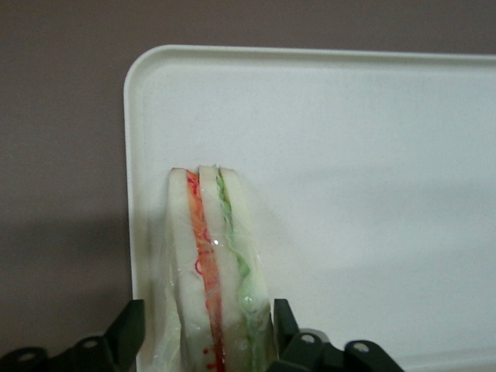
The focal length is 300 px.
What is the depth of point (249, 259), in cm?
17.2
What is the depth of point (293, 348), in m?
0.10
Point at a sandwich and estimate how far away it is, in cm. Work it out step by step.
Position in the image: (213, 264)
Edge pixels: (172, 276), (259, 264)
Span in the image = √((259 - 172)² + (276 - 264)²) = 88 px
Real span ≈ 4.9 cm
Depth = focal length × real span / span in the image = 300 × 4.9 / 88 = 16.7 cm
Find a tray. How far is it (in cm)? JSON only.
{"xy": [349, 155], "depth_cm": 25.2}
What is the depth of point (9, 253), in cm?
21.1
